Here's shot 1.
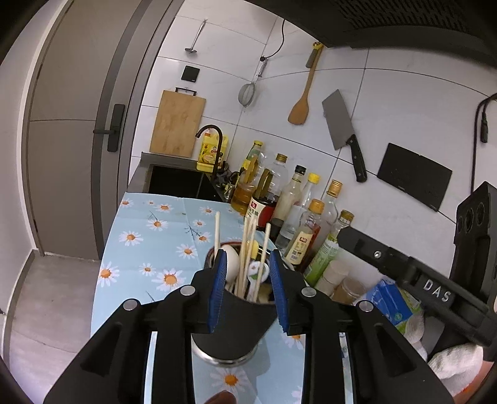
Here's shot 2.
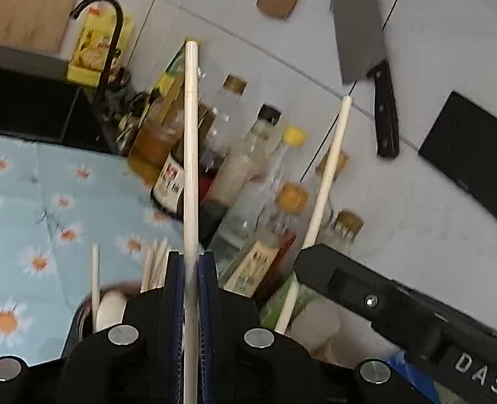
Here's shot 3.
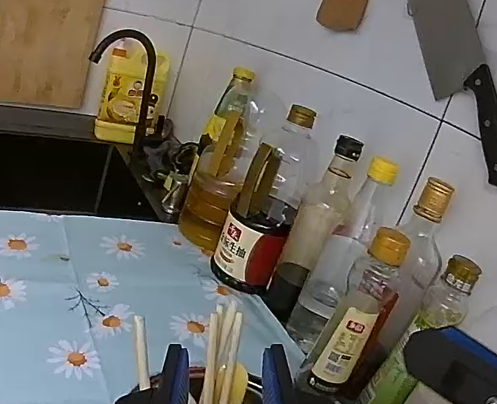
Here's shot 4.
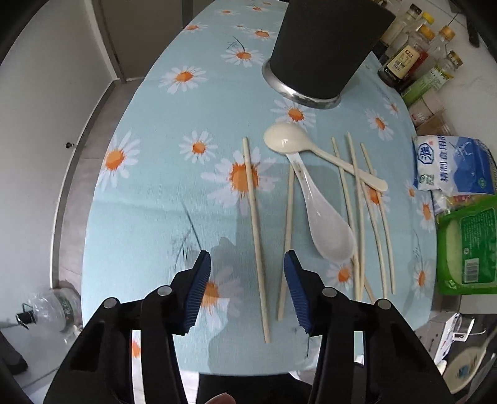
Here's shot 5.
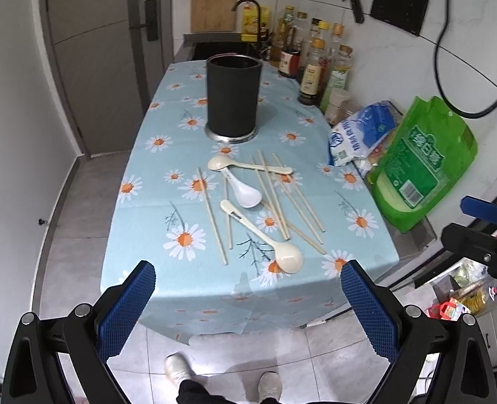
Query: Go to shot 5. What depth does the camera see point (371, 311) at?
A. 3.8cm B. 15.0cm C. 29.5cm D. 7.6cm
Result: D
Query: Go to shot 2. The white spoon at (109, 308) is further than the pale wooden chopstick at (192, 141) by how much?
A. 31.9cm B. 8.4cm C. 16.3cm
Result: B
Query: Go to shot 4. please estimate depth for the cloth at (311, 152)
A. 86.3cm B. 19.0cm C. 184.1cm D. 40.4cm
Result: B
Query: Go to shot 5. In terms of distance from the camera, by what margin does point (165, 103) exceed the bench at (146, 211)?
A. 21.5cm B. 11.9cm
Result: A
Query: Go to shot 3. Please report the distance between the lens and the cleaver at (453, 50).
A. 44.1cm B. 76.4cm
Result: A
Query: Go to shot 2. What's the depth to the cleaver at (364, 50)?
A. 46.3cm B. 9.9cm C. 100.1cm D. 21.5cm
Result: A
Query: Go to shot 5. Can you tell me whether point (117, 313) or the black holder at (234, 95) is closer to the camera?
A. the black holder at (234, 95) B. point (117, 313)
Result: B
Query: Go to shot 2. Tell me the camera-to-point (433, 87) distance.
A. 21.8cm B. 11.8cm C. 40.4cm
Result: C
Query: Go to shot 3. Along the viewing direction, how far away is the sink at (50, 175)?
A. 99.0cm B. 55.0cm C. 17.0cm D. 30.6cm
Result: A
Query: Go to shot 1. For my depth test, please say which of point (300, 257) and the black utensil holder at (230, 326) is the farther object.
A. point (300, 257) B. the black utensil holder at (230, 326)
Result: A
